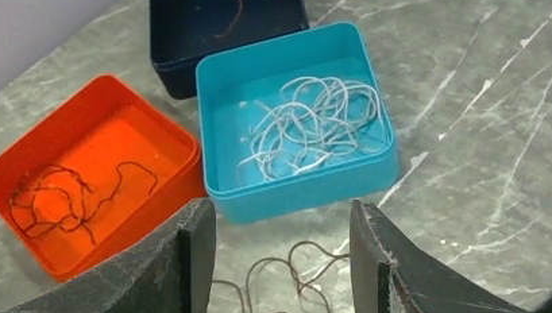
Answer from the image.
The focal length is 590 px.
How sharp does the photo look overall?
Slightly soft and low-resolution
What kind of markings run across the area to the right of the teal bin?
Pale, irregular vein-like lines run across it.
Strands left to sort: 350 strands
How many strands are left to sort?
There are 350 strands left to sort.
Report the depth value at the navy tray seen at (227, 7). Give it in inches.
I'd say 30.5 in.
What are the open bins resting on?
A grey, marble-look surface
